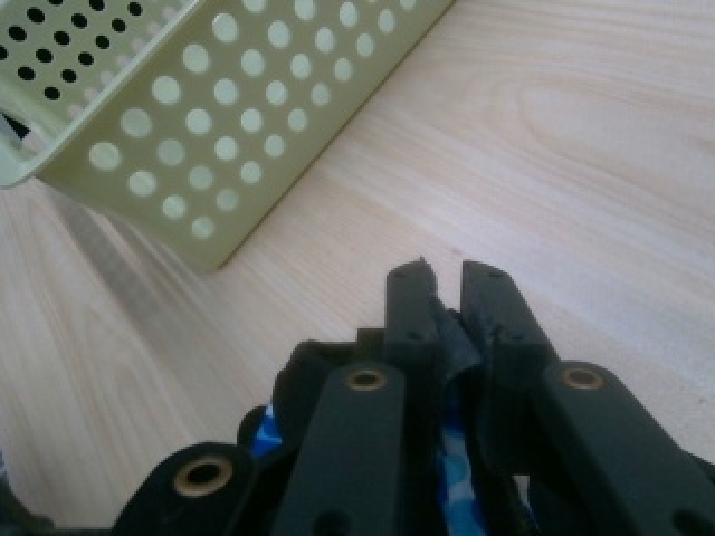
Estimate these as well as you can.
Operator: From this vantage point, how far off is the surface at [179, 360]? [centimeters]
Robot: about 20.9 cm
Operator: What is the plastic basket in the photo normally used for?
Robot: It is normally used for storing and carrying small items.
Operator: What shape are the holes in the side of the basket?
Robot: Round
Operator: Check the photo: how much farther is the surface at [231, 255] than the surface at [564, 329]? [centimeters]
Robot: about 8.4 cm
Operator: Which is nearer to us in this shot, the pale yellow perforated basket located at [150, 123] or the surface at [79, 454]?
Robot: the pale yellow perforated basket located at [150, 123]
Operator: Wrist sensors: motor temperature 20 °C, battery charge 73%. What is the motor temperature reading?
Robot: 20 °C
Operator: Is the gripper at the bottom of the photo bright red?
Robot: No, the gripper is black.
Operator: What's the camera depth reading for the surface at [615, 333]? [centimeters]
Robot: about 13.1 cm
